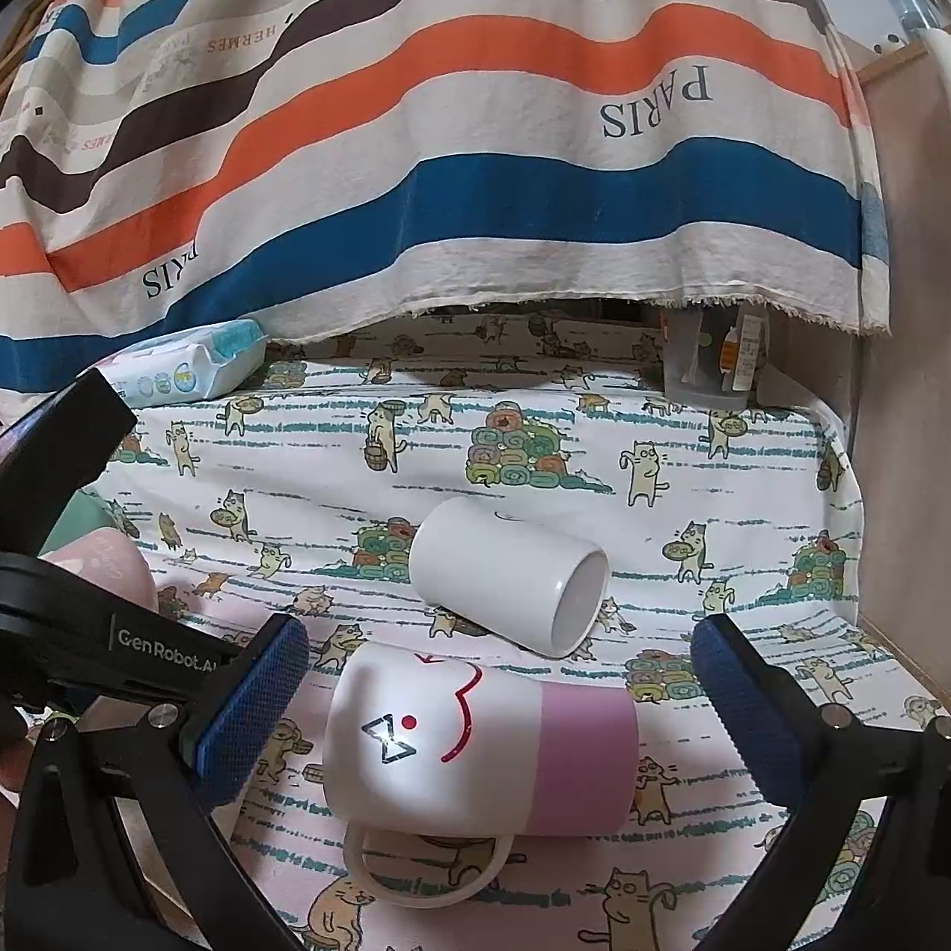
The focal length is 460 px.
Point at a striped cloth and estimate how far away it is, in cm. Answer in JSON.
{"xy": [321, 158], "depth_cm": 30.5}
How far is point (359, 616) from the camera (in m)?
0.318
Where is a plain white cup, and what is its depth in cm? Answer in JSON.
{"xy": [533, 584], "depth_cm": 26.3}
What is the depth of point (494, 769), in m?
0.130
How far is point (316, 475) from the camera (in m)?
0.349
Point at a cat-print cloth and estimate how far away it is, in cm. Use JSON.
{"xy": [287, 493], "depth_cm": 35.4}
